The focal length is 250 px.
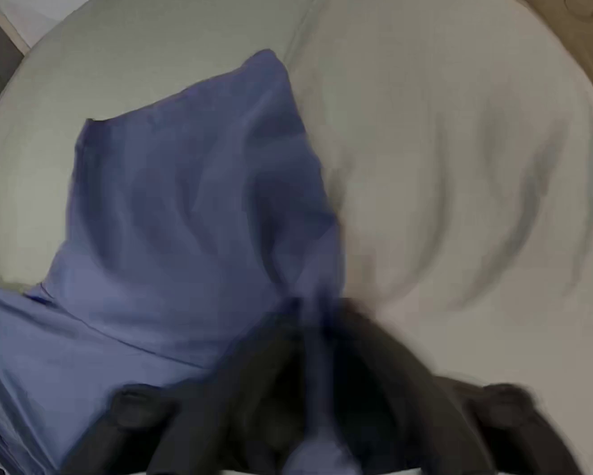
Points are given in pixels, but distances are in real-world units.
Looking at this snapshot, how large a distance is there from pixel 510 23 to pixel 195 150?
14.24 inches

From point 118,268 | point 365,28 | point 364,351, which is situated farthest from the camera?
point 365,28

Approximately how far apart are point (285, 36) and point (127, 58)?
0.177 meters

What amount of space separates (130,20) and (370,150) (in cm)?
38.5

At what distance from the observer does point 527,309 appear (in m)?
0.099

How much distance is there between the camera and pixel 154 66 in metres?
0.171

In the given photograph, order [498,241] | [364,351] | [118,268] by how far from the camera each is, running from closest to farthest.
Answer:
[364,351] < [498,241] < [118,268]

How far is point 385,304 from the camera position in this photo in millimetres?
111

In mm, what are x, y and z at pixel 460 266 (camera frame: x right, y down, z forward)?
(81, 17, 110)

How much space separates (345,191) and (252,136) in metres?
0.062

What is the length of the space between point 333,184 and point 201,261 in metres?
0.079

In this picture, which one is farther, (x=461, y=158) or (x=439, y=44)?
(x=439, y=44)

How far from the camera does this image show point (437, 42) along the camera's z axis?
0.142 meters

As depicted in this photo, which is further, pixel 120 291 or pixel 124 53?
pixel 124 53

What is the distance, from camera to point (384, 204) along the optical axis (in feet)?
0.396

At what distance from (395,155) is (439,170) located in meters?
0.027

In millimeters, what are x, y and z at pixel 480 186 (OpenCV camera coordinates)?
(103, -25, 116)

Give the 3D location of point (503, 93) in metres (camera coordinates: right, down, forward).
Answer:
(0.156, -0.103, 0.127)

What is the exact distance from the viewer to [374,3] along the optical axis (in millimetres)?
161

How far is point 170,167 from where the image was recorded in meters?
0.143

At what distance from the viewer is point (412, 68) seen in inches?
5.42

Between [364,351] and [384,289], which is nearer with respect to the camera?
[364,351]

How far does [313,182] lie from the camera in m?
0.128
